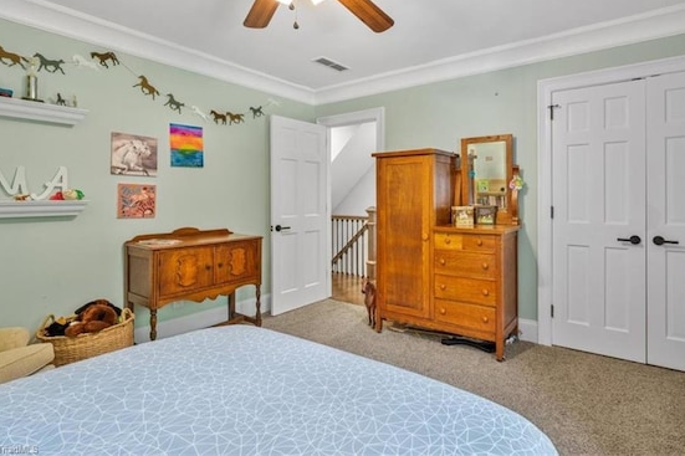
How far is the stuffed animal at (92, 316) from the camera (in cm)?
269.5
